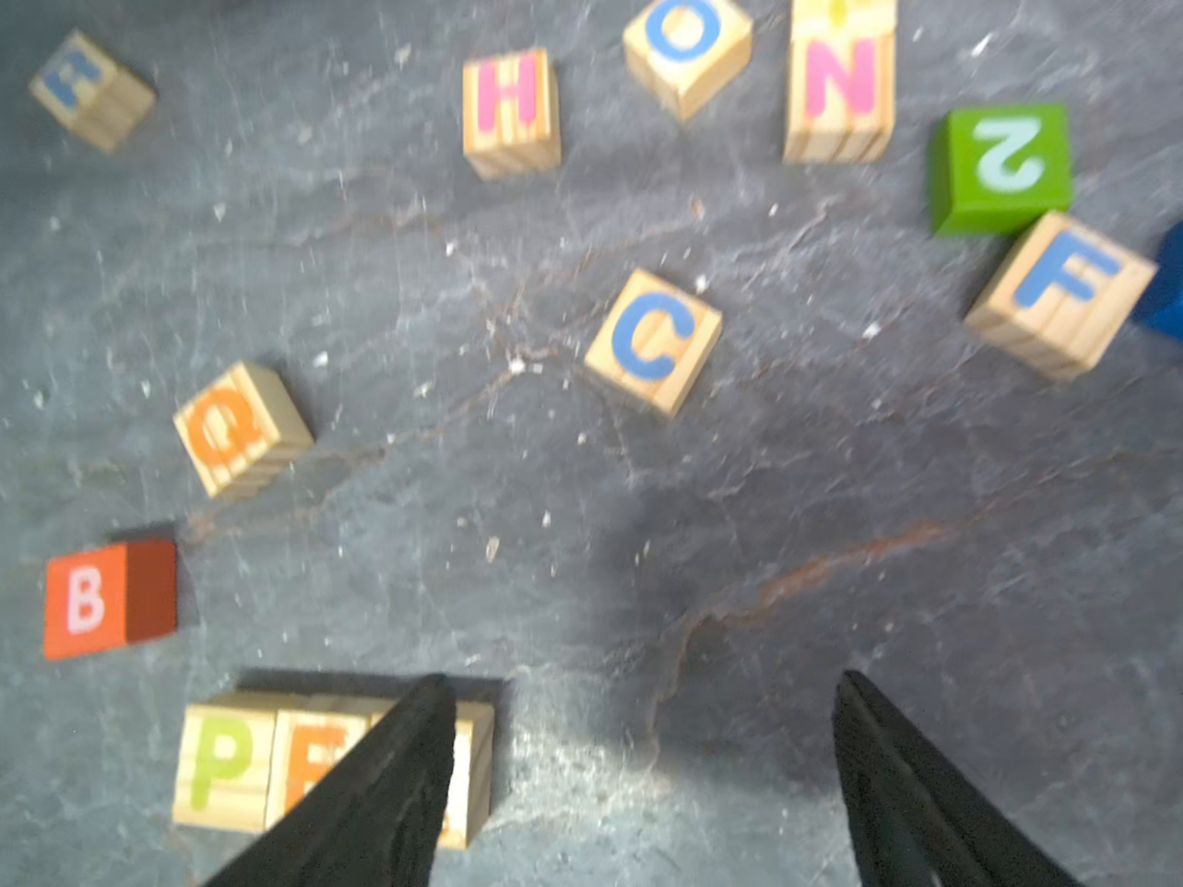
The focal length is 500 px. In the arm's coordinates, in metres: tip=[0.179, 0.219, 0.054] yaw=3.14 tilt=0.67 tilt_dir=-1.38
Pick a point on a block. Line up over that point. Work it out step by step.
Block: at (1053, 306)
Going straight down, the gripper lands at: (674, 652)
Offset right in the picture ≈ 0.103 m
Offset up in the picture ≈ 0.087 m
Picture right, in the arm's axes = (cos(yaw), sin(yaw)) = (cos(3.14), sin(3.14)) = (-1.000, 0.002)
Picture up, in the arm's axes = (-sin(yaw), cos(yaw)) = (-0.002, -1.000)
Move = offset right × picture right + offset up × picture up = 0.103 × (-1.000, 0.002) + 0.087 × (-0.002, -1.000) = (-0.103, -0.087) m
New position = tip + move = (0.179, 0.219) + (-0.103, -0.087) = (0.076, 0.132) m
Distance to move = √((-0.103)² + (-0.087)²) = 0.135 m
Already lined up (within 0.02 m)? 0.135 ≥ 0.02, so no
